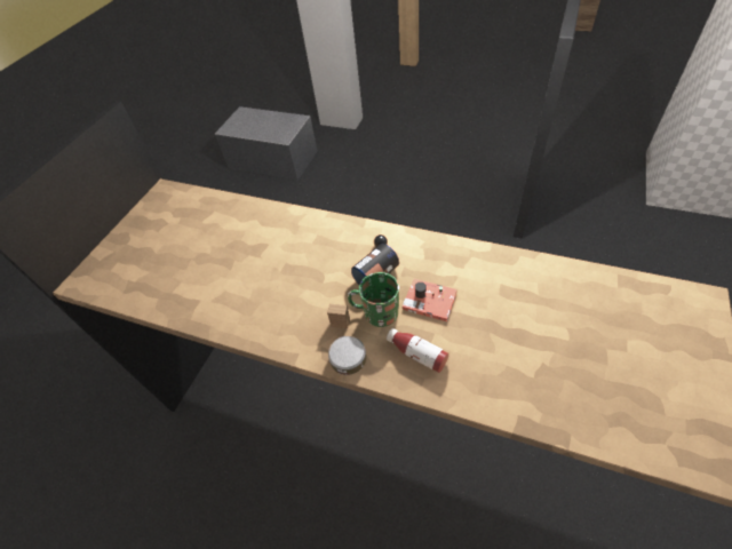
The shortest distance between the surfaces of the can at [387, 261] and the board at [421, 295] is 5.3 centimeters.
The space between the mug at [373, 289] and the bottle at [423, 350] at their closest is 2.8 centimeters.
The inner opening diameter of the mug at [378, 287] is 8.7 centimeters.
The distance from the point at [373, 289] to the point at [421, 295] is 11.8 centimeters.
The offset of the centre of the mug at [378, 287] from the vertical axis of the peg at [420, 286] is 10.6 centimeters.
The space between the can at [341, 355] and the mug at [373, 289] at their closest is 6.1 centimeters.
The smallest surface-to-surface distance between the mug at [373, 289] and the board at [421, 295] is 0.9 centimeters.
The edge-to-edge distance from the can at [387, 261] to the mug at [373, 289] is 1.6 centimeters.
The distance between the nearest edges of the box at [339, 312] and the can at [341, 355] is 4.0 centimeters.
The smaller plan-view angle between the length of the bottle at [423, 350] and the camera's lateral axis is 34°.
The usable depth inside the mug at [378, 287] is 9.4 centimeters.
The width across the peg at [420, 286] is 2.9 centimeters.
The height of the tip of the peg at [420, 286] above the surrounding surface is 3.2 centimeters.
